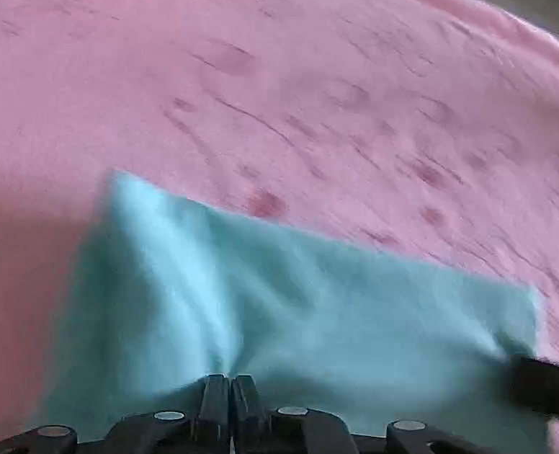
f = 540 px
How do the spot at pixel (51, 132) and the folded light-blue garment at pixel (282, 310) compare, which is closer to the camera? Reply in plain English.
The folded light-blue garment at pixel (282, 310) is the nearer one.
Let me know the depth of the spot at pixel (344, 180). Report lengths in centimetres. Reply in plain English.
23.9 cm, roughly.
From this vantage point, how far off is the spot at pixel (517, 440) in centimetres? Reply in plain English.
Roughly 17.5 cm.
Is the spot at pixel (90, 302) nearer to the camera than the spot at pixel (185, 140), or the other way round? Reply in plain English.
Looks like the spot at pixel (90, 302).
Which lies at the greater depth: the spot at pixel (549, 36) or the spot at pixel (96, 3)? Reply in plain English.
The spot at pixel (549, 36) lies farther out.
